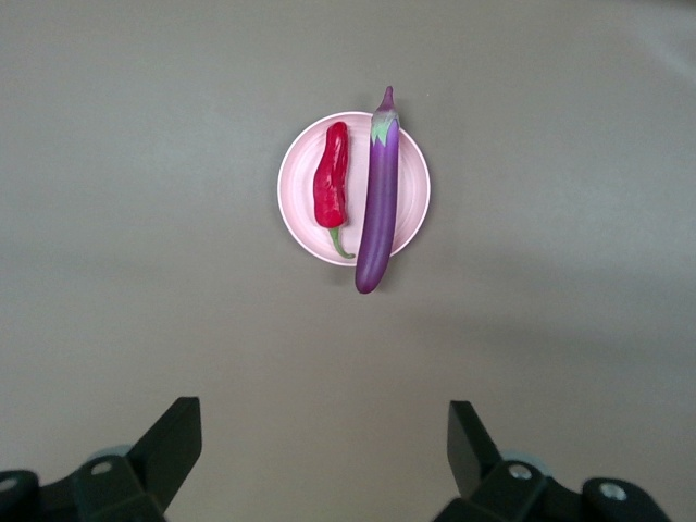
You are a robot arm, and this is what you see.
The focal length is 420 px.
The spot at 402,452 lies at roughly 62.4 centimeters from the camera.
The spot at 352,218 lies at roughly 57.2 centimeters from the camera.
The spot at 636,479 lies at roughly 61.0 centimeters from the camera.
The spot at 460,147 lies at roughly 55.9 centimeters from the camera.
